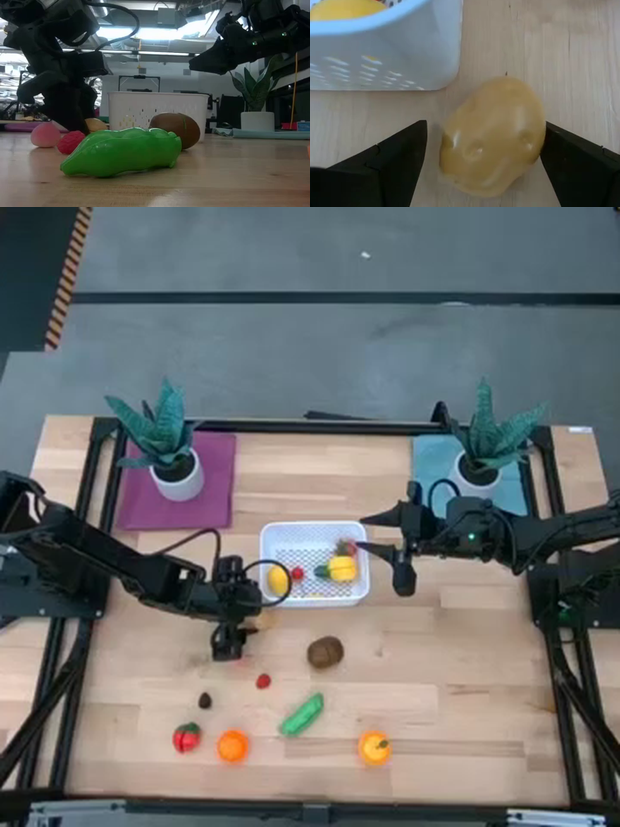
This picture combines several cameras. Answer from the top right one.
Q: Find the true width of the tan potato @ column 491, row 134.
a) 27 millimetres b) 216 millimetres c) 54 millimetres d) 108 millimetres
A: c
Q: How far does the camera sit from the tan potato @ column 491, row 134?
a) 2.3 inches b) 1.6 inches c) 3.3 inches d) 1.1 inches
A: c
